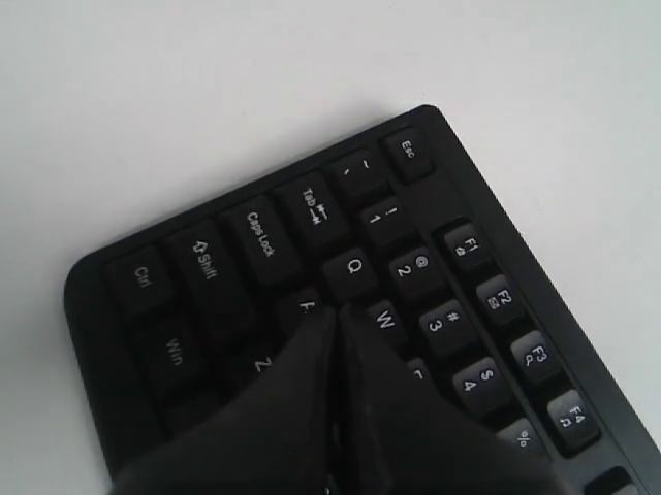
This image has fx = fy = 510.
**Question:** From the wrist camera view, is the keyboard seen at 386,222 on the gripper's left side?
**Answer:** no

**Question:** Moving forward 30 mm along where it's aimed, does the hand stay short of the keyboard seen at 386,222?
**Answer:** yes

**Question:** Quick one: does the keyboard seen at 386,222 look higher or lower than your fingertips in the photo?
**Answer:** higher

